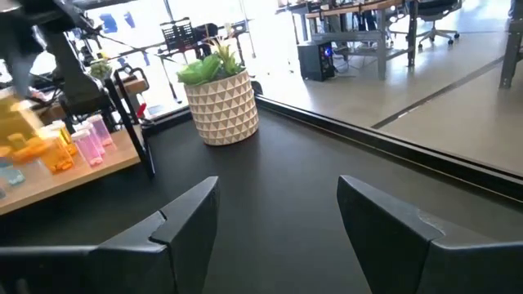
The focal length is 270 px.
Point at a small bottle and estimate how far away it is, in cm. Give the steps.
Location: (82, 140)
Edges: (78, 130), (95, 165)
Size in pixels = √((95 − 78)² + (165 − 130)²) = 39 px
Real size ≈ 6.5 cm
Distance = focal length × real size ÷ size in pixels = 270 × 6.5 ÷ 39 = 45.0 cm
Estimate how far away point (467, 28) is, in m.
3.599
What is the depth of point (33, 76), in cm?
27.3
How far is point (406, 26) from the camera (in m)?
3.385
